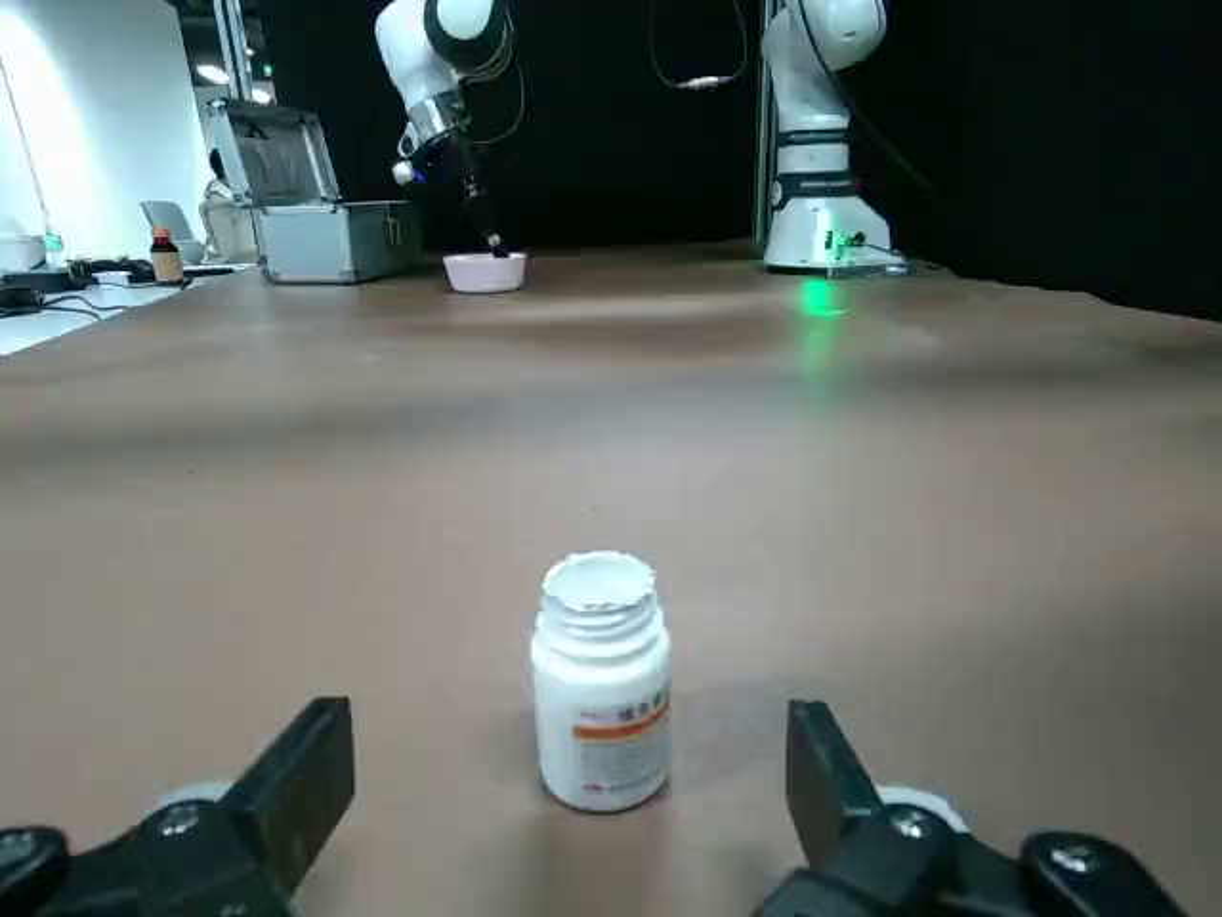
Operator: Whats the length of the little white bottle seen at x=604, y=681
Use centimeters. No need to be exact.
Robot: 6 cm.
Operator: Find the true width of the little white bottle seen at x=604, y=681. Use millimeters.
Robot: 33 mm.
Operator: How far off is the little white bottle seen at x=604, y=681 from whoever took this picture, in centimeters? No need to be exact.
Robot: 16 cm.
